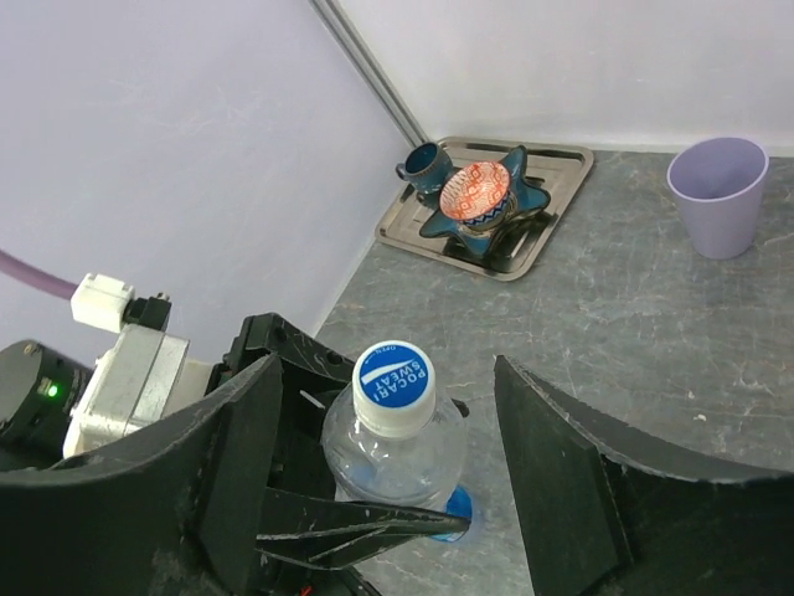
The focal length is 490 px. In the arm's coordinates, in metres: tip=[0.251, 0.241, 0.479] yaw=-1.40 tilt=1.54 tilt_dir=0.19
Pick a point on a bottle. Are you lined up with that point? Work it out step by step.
Bottle: pixel (392, 431)
Where the gripper would land if it went straight down: (429, 399)
Gap right in the image ≈ -0.020 m
Gap up in the image ≈ -0.005 m
Image right, in the arm's axes = (cos(yaw), sin(yaw)) = (cos(-1.40), sin(-1.40)) = (0.170, -0.985)
Image up, in the arm's axes = (-sin(yaw), cos(yaw)) = (0.985, 0.170)
Move = gap right · image right + gap up · image up = -0.020 · (0.170, -0.985) + (-0.005) · (0.985, 0.170) = (-0.008, 0.019) m
Target = tip + move = (0.251, 0.241) + (-0.008, 0.019) = (0.243, 0.260) m
Length of the move = √((-0.008)² + 0.019²) = 0.021 m
Lined up (within 0.02 m)? 0.021 ≥ 0.02, so no
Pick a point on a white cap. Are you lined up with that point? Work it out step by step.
White cap: pixel (392, 373)
Where the gripper would land if it went straight down: (429, 399)
Gap right in the image ≈ -0.010 m
Gap up in the image ≈ 0.010 m
Image right, in the arm's axes = (cos(yaw), sin(yaw)) = (cos(-1.40), sin(-1.40)) = (0.170, -0.985)
Image up, in the arm's axes = (-sin(yaw), cos(yaw)) = (0.985, 0.170)
Move = gap right · image right + gap up · image up = -0.010 · (0.170, -0.985) + 0.010 · (0.985, 0.170) = (0.008, 0.012) m
Target = tip + move = (0.251, 0.241) + (0.008, 0.012) = (0.259, 0.253) m
Length of the move = √(0.008² + 0.012²) = 0.014 m
Lined up (within 0.02 m)? 0.014 < 0.02, so yes
